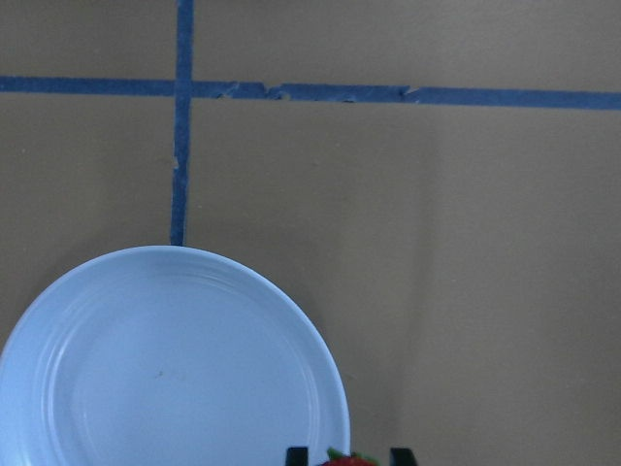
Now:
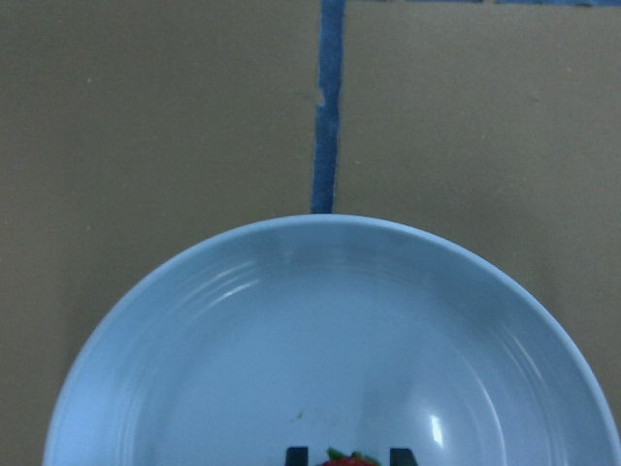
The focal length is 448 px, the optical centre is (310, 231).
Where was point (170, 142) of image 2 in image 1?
[79, 191]
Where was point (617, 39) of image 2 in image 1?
[370, 124]
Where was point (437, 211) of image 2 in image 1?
[253, 239]
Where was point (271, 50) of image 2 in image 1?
[142, 131]
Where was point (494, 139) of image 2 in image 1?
[289, 191]
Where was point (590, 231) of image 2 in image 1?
[351, 253]
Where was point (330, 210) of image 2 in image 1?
[182, 238]
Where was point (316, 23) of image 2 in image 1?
[173, 112]
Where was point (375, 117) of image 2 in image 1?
[211, 176]
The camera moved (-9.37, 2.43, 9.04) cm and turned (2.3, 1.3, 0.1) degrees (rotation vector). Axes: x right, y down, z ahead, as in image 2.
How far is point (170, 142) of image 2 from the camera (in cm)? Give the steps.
Same point in image 1: (79, 191)
Lens distortion: small
With the camera's turn undone = (79, 191) rotated by (-2.3, -1.3, -0.1) degrees = (67, 209)
Shift in x = 67 − 170 = -103 px
Pixels from centre = 67 − 310 = -243 px
Depth = (focal length × move right − pixels from centre × move ahead) / shift = (448 × (-9.37) − (-243) × 9.04) / (-103) = (-4197.76 − (-2196.72)) / (-103) = -2001.04 / (-103) = 19.4 cm
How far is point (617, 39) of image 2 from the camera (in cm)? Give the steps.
Same point in image 1: (370, 124)
Lens distortion: small
With the camera's turn undone = (370, 124) rotated by (-2.3, -1.3, -0.1) degrees = (359, 143)
Shift in x = 359 − 617 = -258 px
Pixels from centre = 359 − 310 = 49 px
Depth = (focal length × move right − pixels from centre × move ahead) / shift = (448 × (-9.37) − 49 × 9.04) / (-258) = (-4197.76 − 442.96) / (-258) = -4640.72 / (-258) = 18.0 cm
